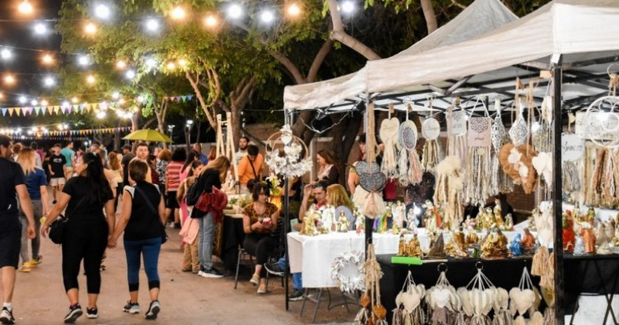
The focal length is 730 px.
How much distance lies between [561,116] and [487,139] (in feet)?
5.98

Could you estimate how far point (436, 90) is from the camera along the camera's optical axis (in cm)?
731

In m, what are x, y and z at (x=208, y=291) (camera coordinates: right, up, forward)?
(-1.37, -1.75, 9.96)

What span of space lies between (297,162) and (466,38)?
3.05 meters

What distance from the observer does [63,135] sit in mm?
71353

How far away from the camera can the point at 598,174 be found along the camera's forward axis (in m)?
5.71

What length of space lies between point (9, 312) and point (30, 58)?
34.0 m

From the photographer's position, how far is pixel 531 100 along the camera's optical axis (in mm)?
5580

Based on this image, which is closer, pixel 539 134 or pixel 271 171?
pixel 539 134

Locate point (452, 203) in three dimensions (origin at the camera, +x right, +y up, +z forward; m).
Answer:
(1.35, -0.38, 6.89)

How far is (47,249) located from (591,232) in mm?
10294

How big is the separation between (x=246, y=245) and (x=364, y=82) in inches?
163

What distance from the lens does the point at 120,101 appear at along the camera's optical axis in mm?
32877

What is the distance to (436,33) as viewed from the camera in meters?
7.36

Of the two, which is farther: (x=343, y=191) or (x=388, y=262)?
(x=343, y=191)

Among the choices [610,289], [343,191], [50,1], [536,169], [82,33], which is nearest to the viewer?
[536,169]

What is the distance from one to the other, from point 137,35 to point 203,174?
9.69 metres

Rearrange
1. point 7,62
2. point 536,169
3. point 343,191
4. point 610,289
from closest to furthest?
point 536,169
point 610,289
point 343,191
point 7,62

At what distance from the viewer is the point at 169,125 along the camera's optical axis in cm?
4775

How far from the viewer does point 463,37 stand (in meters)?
7.23

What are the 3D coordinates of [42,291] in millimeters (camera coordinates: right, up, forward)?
(-3527, -1703, 9659)

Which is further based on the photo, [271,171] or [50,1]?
[50,1]

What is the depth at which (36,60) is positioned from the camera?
39.6 m
